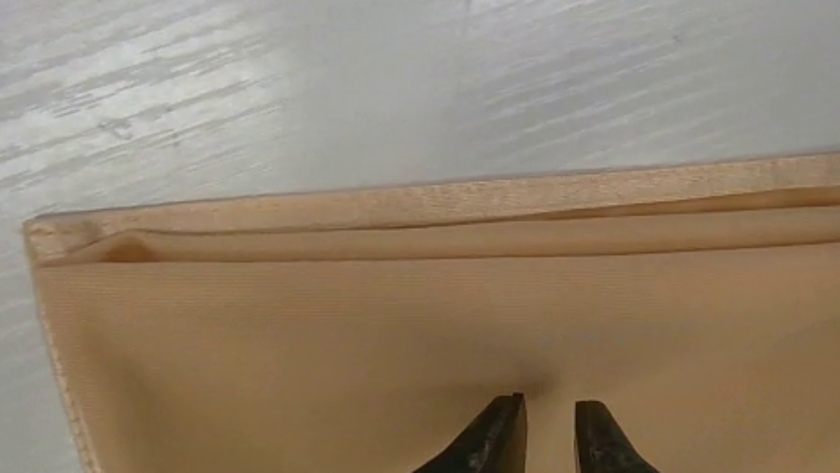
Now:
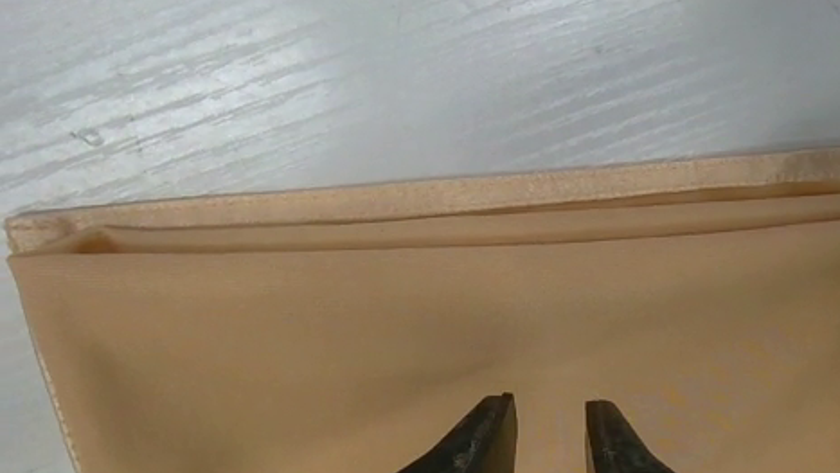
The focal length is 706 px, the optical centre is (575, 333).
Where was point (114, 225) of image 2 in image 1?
[147, 229]
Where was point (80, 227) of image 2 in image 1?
[107, 232]
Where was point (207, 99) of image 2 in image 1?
[254, 87]
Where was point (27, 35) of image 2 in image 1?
[52, 11]
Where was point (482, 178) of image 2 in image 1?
[551, 178]
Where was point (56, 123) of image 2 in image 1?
[83, 113]
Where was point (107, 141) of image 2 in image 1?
[139, 133]
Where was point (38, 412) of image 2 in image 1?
[56, 437]
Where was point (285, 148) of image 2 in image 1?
[338, 143]
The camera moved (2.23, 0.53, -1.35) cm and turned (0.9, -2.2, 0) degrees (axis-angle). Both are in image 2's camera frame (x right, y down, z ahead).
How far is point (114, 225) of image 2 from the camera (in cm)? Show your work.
In image 1: (147, 229)
Lens distortion: small
Without the rotation = (147, 229) rotated by (-0.9, 2.2, 0) degrees = (184, 242)
Parallax in x = 184 - 114 = 70 px
Pixels from centre = 184 - 575 = -391 px
Depth = (focal length * move right - pixels from centre * move ahead) / parallax = (706 * 2.23 - (-391) * (-1.35)) / 70 = (1574.38 - 527.85) / 70 = 1046.53 / 70 = 15.0 cm
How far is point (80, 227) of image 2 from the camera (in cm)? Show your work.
In image 1: (107, 232)
Lens distortion: small
Without the rotation = (107, 232) rotated by (-0.9, 2.2, 0) degrees = (146, 246)
Parallax in x = 146 - 80 = 66 px
Pixels from centre = 146 - 575 = -429 px
Depth = (focal length * move right - pixels from centre * move ahead) / parallax = (706 * 2.23 - (-429) * (-1.35)) / 66 = (1574.38 - 579.15) / 66 = 995.23 / 66 = 15.1 cm
